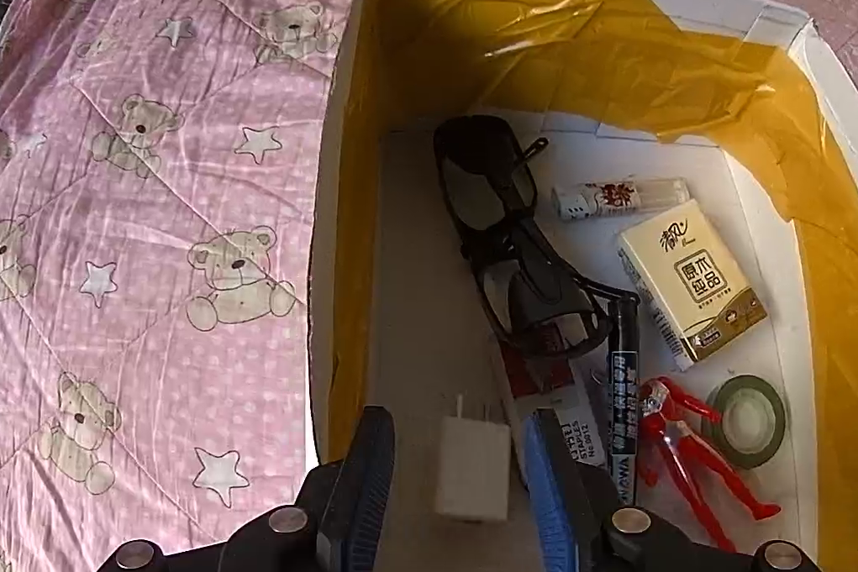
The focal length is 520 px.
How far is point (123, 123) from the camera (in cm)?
27.6
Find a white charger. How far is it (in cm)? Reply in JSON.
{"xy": [473, 448], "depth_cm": 21.1}
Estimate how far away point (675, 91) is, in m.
0.254
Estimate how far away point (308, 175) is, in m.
0.277
